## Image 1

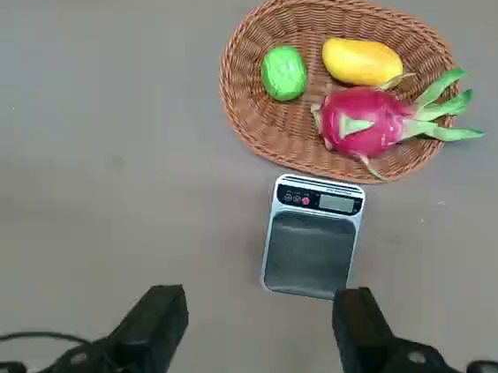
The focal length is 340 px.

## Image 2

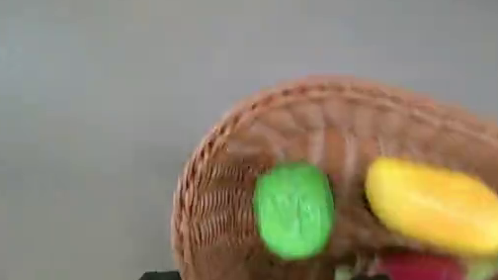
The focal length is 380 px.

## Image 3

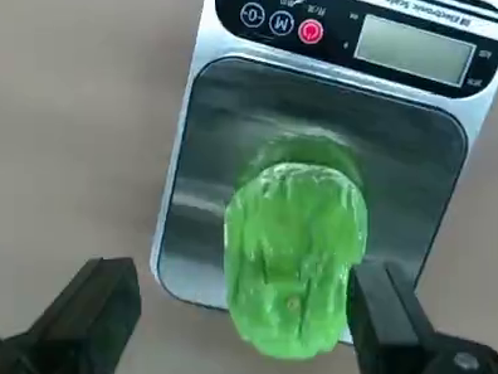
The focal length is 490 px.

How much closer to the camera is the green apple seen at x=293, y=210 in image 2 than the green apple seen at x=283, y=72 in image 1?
190 mm

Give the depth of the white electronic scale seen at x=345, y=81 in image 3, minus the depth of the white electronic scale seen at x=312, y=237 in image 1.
-326 mm

